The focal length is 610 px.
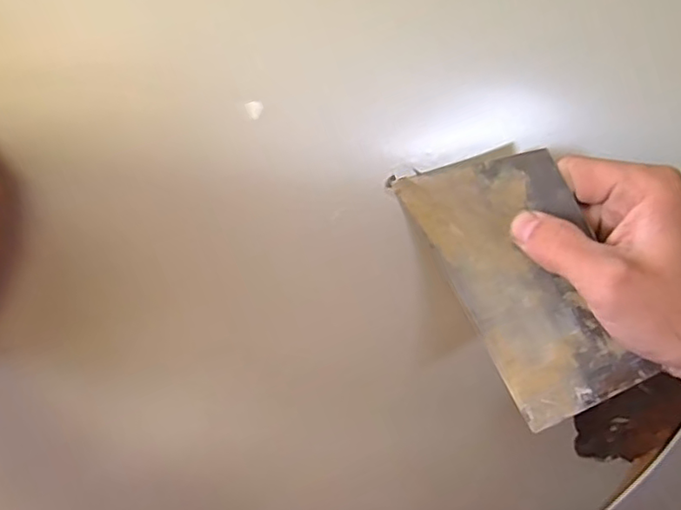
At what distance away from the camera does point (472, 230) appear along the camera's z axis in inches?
11.84

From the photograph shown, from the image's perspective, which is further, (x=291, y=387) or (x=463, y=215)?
(x=291, y=387)

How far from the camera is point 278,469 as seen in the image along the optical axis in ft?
2.882

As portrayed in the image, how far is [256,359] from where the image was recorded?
0.880 m

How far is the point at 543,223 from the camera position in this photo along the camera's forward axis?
28.0cm

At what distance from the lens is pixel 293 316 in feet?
2.860

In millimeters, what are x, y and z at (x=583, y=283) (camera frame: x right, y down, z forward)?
(108, 13, 258)

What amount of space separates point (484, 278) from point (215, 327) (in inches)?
24.12

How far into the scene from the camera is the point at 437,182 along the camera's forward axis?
0.987 feet

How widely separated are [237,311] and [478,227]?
60.4 centimetres

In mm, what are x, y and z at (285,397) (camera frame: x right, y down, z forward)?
(-74, 209, 885)

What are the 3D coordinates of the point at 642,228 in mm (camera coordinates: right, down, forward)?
(135, -11, 258)

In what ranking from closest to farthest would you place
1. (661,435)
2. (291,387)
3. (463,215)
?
(463,215) → (661,435) → (291,387)

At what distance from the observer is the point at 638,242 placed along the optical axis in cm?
25.8

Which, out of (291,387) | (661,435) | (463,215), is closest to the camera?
(463,215)

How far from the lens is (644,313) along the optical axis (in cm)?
24.6

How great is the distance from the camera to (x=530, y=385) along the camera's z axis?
29.7 centimetres

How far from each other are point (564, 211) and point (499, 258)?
0.039 metres

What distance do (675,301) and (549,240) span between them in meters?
0.060

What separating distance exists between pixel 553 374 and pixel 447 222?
0.306 feet
